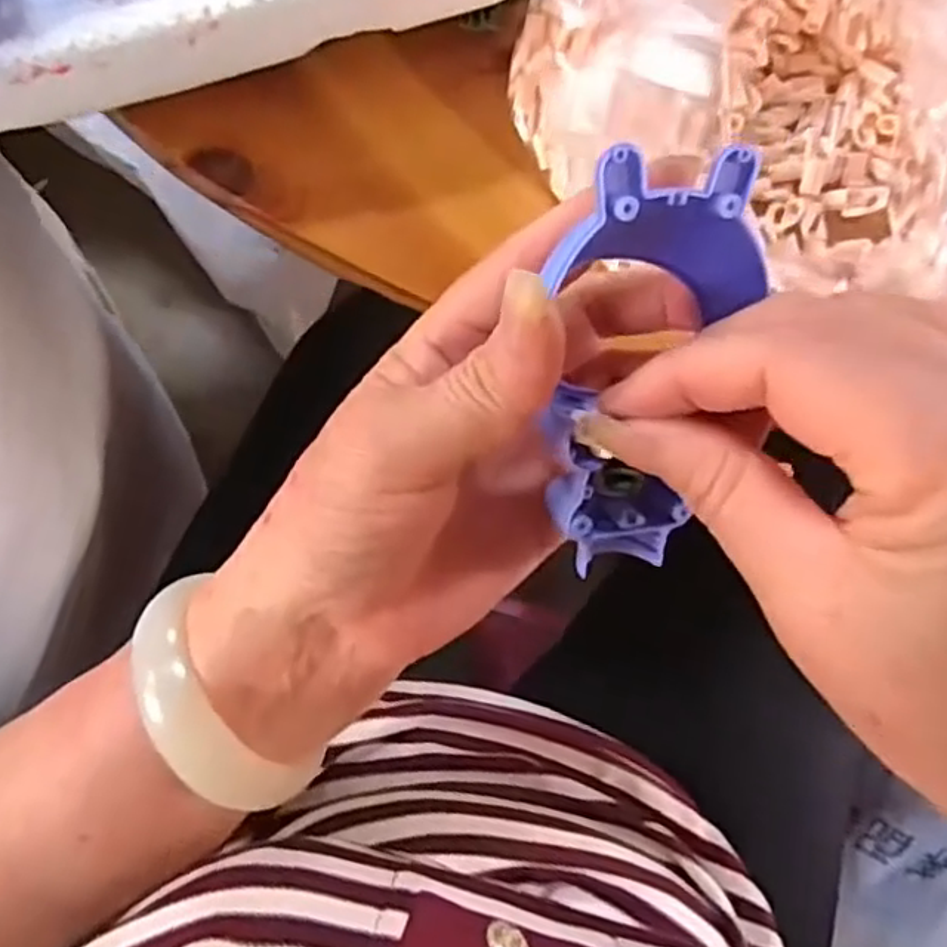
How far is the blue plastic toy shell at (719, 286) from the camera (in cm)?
20.0
